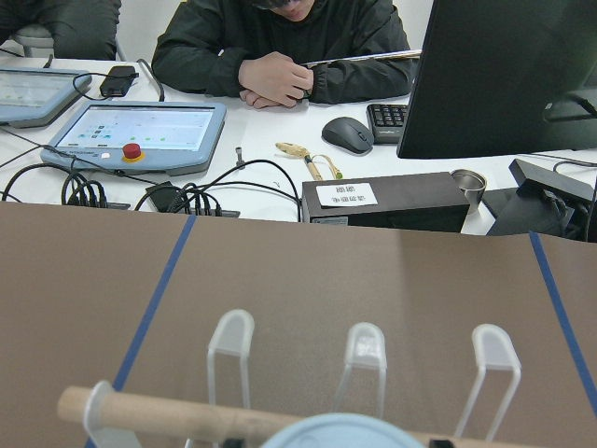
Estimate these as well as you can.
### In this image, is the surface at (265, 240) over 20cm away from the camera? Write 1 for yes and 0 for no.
1

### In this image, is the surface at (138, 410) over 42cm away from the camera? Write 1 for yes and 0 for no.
0

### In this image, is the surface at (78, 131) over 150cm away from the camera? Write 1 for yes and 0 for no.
0

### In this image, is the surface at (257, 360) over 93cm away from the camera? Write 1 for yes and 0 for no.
0

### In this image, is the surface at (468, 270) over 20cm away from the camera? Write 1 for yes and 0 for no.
1

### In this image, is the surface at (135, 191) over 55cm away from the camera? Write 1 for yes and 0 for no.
1

